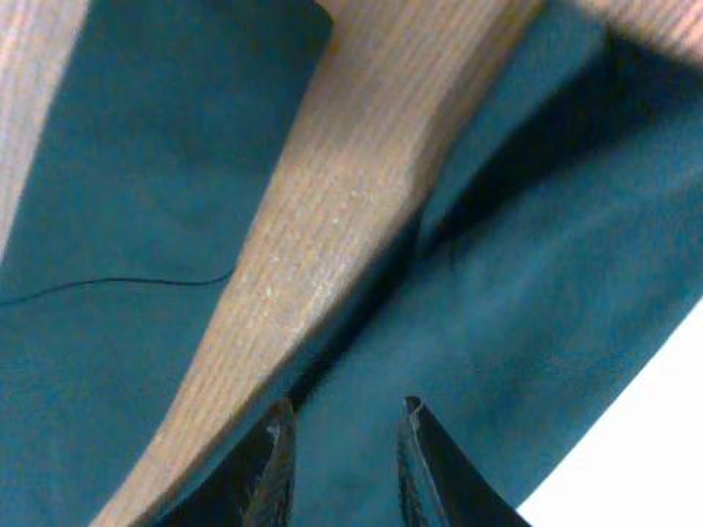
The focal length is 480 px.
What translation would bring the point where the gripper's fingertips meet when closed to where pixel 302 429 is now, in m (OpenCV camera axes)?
(-0.019, 0.035, 0.104)

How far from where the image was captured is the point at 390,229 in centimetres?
17.8

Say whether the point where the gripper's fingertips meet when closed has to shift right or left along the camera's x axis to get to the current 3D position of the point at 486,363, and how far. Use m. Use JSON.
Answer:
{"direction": "right", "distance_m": 0.051}

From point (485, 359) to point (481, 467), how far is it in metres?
0.046

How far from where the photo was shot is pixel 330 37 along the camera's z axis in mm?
168

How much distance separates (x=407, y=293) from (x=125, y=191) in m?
0.128

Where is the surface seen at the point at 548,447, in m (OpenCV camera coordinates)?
(0.074, 0.069, 0.179)

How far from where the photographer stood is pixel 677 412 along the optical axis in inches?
6.53

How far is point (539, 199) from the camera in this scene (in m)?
0.158

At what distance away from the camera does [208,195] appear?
0.635ft

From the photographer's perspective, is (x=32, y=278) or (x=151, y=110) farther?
(x=32, y=278)

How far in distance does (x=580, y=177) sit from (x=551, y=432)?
3.69 inches

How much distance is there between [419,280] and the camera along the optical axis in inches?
6.94

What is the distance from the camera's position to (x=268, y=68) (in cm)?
17.6

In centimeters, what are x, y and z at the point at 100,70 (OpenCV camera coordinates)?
(-10.4, -8.0, 19.3)

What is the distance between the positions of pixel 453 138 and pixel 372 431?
0.391ft

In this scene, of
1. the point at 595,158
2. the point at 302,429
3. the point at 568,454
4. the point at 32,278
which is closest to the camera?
the point at 595,158

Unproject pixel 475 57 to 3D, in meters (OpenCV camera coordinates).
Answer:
(0.041, -0.069, 0.158)

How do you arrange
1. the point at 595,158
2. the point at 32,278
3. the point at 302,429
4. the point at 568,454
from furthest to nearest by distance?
the point at 32,278, the point at 302,429, the point at 568,454, the point at 595,158

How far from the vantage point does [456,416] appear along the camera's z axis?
183 millimetres

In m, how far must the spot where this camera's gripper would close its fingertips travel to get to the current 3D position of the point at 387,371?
0.092

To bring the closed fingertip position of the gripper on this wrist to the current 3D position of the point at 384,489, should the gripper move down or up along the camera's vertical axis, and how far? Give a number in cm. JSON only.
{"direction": "down", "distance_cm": 6.2}

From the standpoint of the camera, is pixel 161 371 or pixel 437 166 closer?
pixel 437 166

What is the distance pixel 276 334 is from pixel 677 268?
0.147m

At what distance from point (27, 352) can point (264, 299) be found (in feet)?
0.445

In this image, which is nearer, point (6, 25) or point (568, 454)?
point (568, 454)

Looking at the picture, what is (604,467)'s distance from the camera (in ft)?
0.579
